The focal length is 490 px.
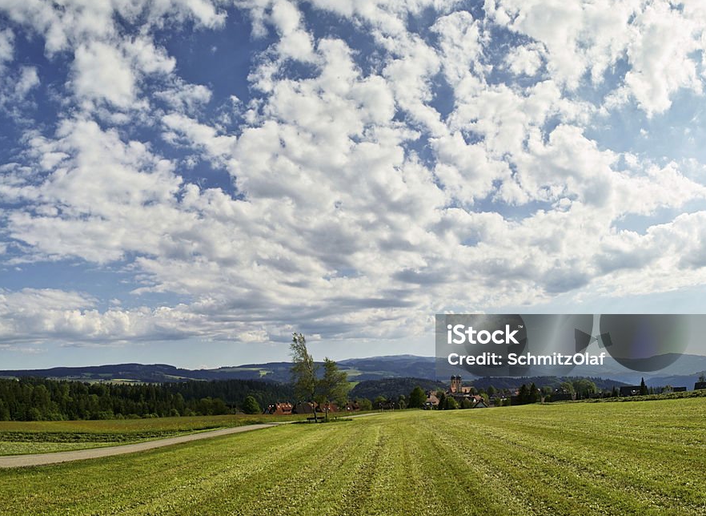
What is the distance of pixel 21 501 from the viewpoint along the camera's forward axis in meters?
16.7

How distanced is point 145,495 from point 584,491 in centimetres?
1480

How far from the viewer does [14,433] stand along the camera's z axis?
186 feet

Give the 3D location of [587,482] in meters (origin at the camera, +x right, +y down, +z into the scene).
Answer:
(7.58, 7.28, 15.85)

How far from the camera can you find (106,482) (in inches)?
799

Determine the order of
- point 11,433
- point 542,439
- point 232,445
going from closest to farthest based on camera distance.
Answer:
point 542,439
point 232,445
point 11,433

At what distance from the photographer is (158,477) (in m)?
21.6

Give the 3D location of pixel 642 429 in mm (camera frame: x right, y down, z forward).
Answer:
(16362, 9722, 27697)

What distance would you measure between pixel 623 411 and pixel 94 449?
44.0 metres

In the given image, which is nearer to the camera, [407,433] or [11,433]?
[407,433]

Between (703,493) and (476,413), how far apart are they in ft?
211

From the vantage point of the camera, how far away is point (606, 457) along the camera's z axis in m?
19.5

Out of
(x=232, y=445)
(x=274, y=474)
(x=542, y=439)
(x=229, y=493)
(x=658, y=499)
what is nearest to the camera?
(x=658, y=499)

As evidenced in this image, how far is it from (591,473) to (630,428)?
14.2 metres

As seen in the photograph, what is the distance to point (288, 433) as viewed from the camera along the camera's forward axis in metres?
49.8

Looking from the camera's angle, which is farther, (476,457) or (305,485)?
(476,457)

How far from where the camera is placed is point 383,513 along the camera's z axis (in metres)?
14.5

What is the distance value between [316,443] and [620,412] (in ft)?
87.0

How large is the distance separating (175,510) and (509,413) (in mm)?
55814

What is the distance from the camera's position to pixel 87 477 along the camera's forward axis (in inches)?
850

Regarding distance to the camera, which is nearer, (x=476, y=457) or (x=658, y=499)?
(x=658, y=499)

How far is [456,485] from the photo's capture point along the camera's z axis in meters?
17.4

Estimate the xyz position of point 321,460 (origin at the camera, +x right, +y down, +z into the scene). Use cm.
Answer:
(-167, 1074, 2603)
